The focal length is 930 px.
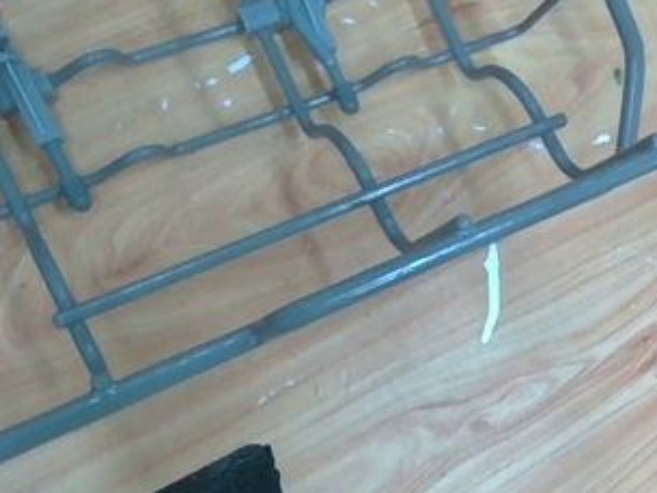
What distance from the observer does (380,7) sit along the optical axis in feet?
1.05

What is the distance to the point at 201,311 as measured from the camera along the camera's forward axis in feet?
0.96

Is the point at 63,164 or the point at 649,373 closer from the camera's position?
the point at 63,164

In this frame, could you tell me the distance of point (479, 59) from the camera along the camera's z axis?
1.065 ft

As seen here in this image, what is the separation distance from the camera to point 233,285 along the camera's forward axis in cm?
29.7

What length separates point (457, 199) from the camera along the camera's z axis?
12.40 inches

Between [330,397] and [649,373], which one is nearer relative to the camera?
[330,397]

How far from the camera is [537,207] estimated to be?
22.4cm

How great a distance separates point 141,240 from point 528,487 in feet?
0.47

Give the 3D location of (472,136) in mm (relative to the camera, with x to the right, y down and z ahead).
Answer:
(49, -37, 319)

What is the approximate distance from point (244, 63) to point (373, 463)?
131 millimetres

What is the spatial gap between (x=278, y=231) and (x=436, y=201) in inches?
2.68

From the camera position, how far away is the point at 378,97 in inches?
12.43

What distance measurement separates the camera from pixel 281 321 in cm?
21.0

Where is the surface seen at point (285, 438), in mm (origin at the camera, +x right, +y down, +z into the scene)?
(-13, 59, 291)

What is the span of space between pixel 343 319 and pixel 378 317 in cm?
1.1

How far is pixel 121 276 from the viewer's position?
29.2 centimetres

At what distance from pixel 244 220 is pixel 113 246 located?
38 millimetres

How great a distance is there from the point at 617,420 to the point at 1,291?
196 millimetres

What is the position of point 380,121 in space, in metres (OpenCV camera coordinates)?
(0.018, -0.040, 0.314)
